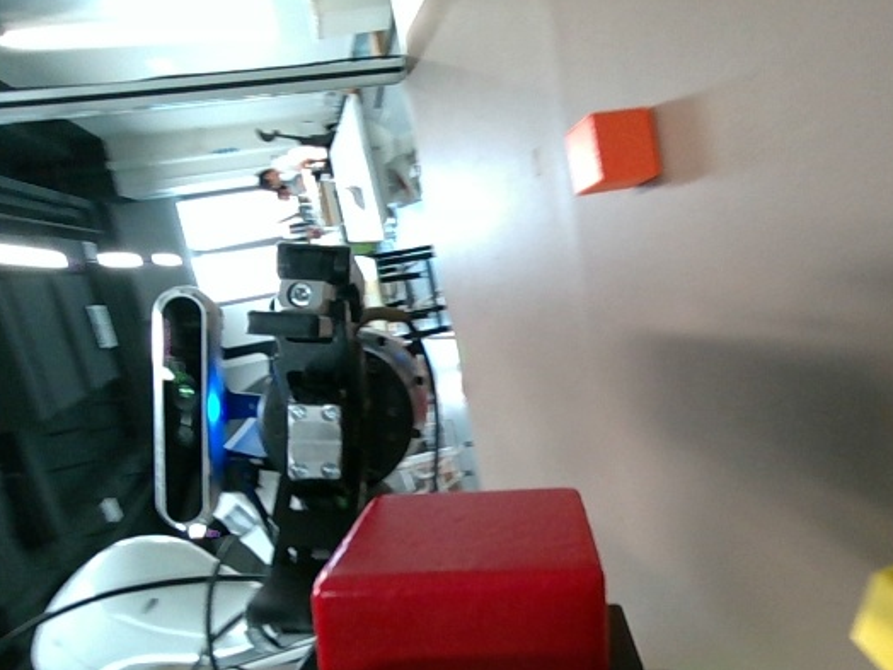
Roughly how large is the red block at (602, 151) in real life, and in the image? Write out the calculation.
True size ~ 6.6 cm
Endpoints: (568, 156), (654, 144)
Size in pixels = sqrt((654 - 568)**2 + (156 - 144)**2) = 87 px
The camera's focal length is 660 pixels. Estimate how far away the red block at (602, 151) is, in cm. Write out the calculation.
Distance from the camera = focal length * true size / size in pixels = 660 * 6.6 / 87 = 50.1 cm
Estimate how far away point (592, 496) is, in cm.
77.8
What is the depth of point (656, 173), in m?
0.480
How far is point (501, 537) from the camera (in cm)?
13.4
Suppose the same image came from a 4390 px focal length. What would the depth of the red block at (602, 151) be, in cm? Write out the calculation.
Distance from the camera = focal length * true size / size in pixels = 4390 * 6.6 / 87 = 333.0 cm
